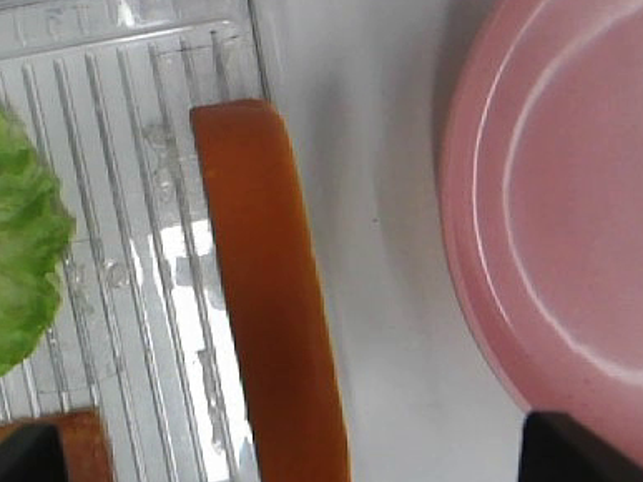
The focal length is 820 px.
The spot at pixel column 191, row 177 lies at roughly 29 centimetres from the camera.
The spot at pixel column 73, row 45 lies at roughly 28 centimetres from the camera.
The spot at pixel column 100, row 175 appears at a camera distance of 29 centimetres.
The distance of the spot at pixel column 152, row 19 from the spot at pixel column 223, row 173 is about 15 centimetres.
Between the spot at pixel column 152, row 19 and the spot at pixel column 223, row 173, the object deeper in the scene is the spot at pixel column 152, row 19.
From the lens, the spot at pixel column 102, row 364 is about 29 centimetres away.
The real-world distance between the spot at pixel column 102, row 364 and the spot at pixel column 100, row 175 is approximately 7 centimetres.
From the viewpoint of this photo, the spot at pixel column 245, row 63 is 28 centimetres away.
